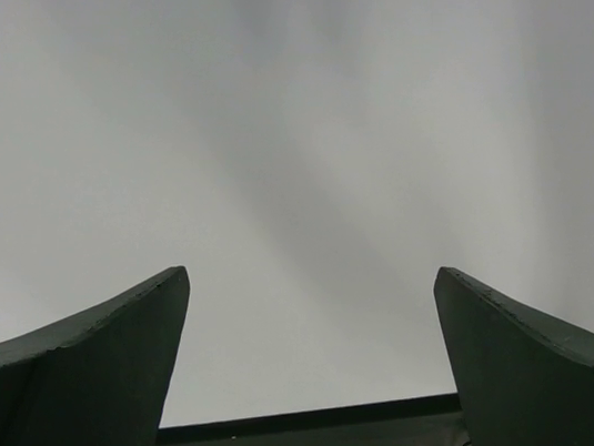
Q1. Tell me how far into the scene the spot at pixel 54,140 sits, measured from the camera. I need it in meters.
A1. about 0.31 meters

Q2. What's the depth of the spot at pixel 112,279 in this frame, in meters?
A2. about 0.39 meters

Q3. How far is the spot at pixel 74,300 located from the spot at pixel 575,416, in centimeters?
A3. about 42 centimeters

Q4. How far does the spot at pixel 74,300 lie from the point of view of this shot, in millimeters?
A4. about 406 millimeters

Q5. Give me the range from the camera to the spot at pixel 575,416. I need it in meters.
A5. about 0.07 meters

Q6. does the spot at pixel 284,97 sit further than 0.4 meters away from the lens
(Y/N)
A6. N

